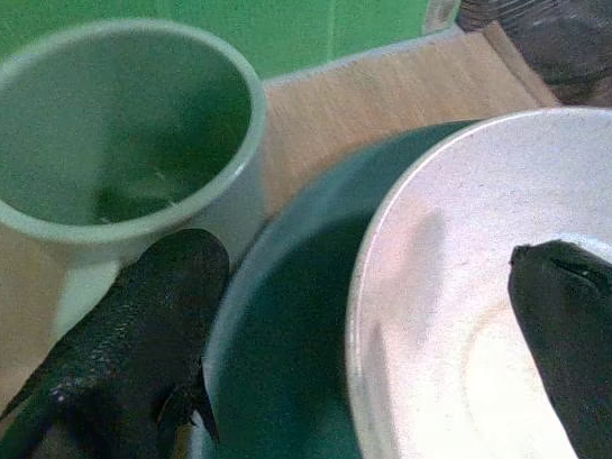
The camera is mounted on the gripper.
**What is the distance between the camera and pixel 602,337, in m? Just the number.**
0.070

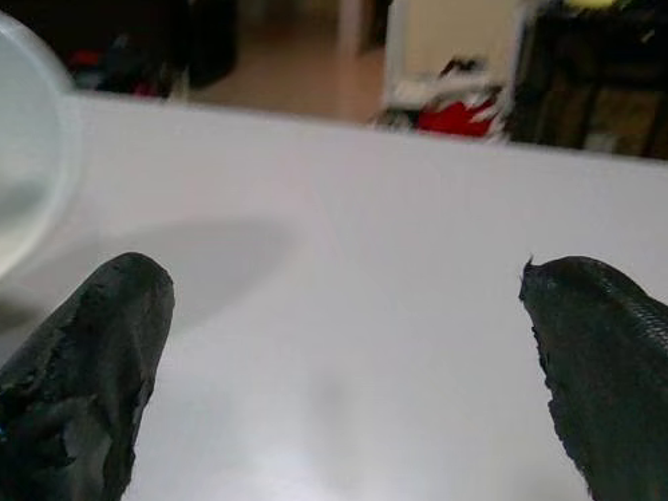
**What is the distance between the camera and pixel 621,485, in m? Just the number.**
0.078

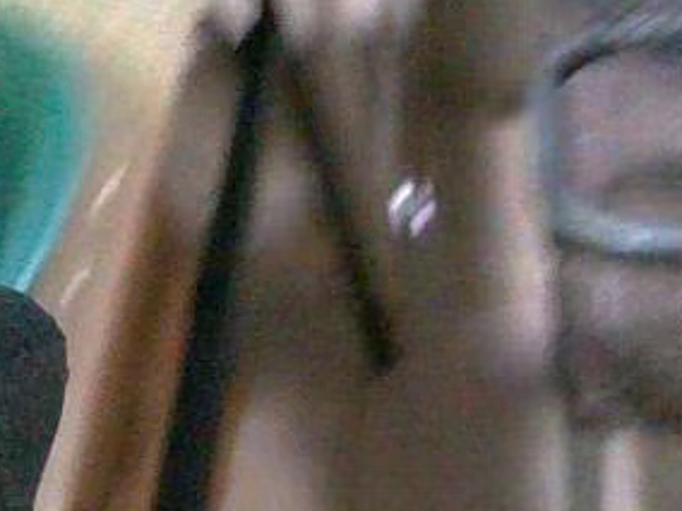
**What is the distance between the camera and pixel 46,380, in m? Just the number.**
0.093

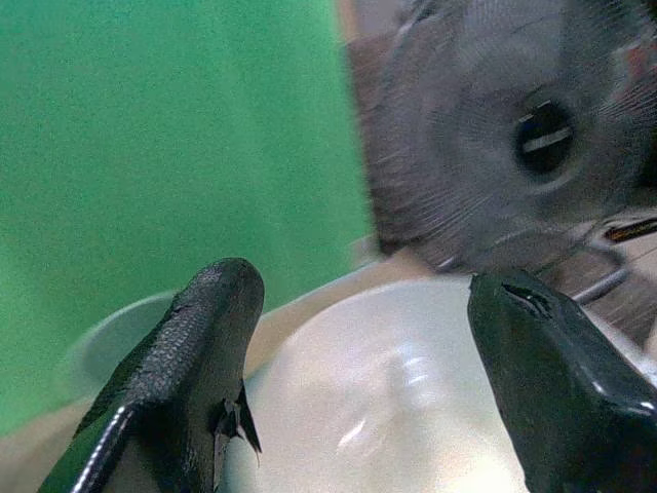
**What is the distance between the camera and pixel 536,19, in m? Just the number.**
0.506

